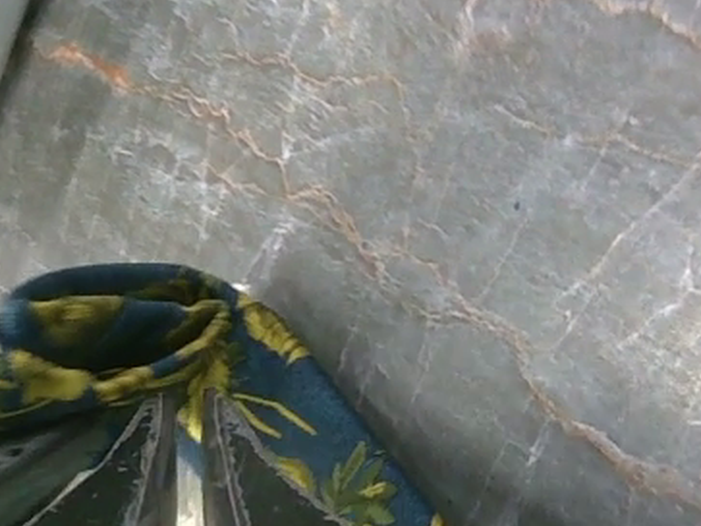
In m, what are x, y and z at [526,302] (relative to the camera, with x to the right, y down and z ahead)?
(0.027, 0.007, 0.141)

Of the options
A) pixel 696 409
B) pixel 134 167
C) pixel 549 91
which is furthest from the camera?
pixel 134 167

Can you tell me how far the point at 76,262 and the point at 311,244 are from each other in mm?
101

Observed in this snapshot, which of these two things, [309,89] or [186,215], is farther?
[186,215]

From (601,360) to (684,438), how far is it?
0.016m

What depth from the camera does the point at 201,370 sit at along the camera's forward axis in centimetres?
15.9

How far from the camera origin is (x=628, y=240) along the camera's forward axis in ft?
0.431

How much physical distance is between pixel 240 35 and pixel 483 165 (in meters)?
0.078

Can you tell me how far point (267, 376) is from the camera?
6.42 inches

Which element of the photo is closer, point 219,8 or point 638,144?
point 638,144

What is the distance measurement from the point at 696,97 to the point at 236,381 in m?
0.090

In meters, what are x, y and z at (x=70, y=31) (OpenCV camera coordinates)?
(-0.089, -0.074, 0.259)

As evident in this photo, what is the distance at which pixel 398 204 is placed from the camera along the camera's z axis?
0.161 m

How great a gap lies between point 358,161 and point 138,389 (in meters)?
0.062

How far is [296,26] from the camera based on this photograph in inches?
7.31

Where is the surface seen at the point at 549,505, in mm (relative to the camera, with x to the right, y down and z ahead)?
(30, 38, 135)

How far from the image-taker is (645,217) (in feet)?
0.427

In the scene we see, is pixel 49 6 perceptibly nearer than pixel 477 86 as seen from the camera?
No

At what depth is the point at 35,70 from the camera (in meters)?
0.275

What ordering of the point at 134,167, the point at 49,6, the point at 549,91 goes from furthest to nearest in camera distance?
the point at 49,6 → the point at 134,167 → the point at 549,91

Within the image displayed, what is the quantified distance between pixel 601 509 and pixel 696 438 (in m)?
0.018

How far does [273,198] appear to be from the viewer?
186 millimetres

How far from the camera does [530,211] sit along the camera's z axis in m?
0.142
